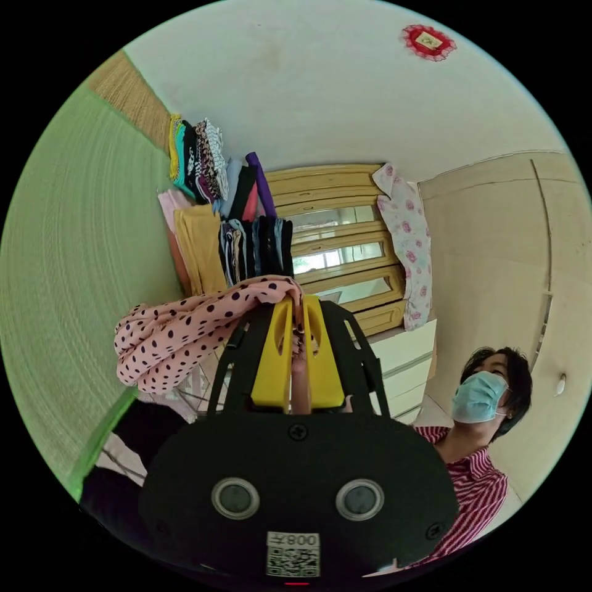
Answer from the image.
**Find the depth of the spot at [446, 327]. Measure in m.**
2.593 m

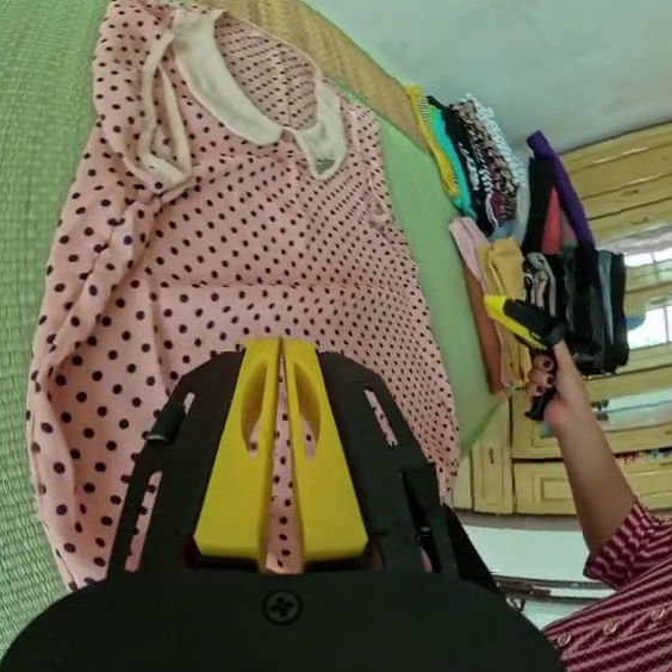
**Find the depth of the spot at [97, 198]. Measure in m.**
0.221 m

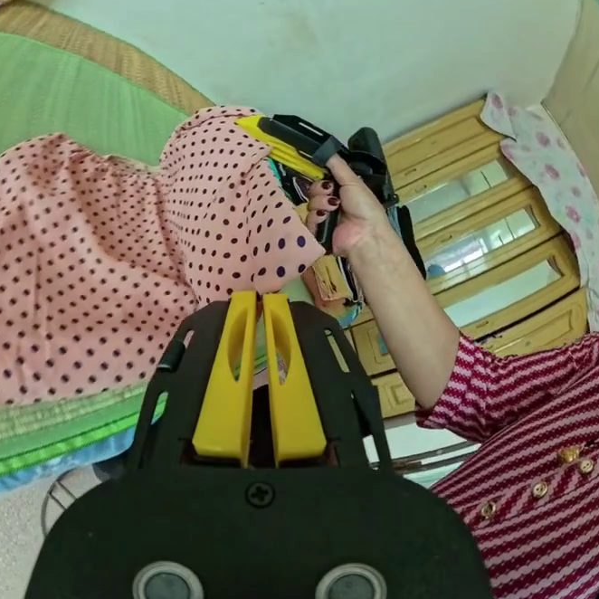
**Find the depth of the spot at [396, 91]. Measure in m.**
1.413 m

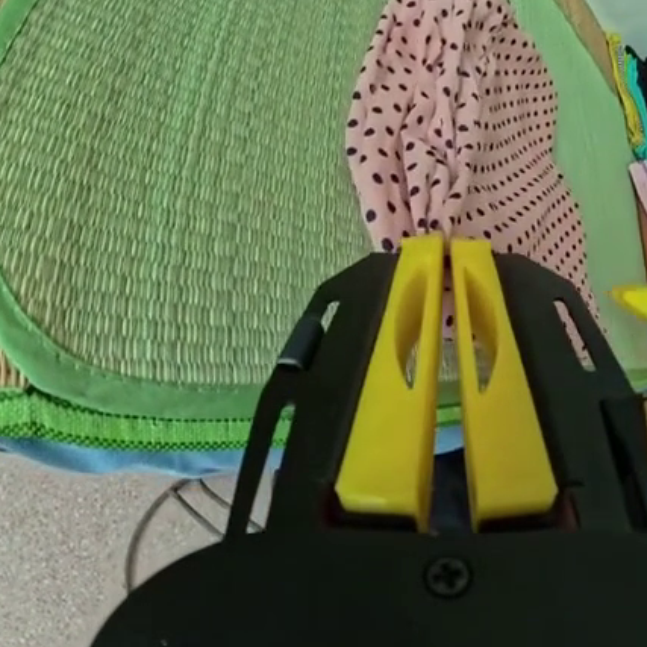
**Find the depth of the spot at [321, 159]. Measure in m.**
0.286 m

